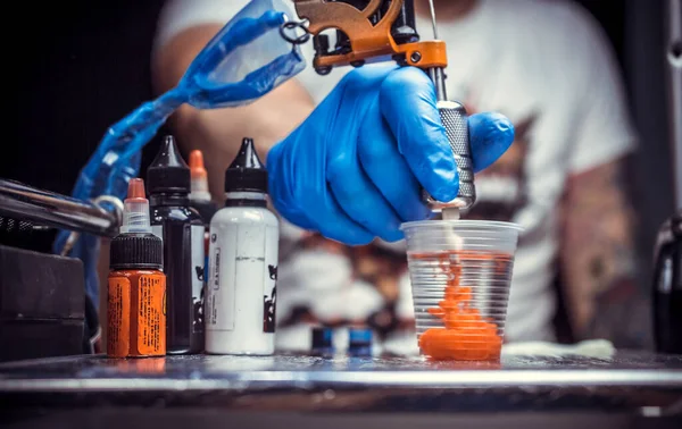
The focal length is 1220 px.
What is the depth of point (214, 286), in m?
0.721
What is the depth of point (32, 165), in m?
1.045
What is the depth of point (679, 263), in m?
0.910
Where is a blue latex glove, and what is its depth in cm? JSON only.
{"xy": [374, 156], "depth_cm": 76.2}
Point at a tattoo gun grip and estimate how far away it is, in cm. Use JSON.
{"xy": [460, 157], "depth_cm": 71.1}
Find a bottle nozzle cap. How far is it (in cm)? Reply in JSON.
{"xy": [168, 170], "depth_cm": 72.7}
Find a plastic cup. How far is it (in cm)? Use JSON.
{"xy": [460, 286], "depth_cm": 67.2}
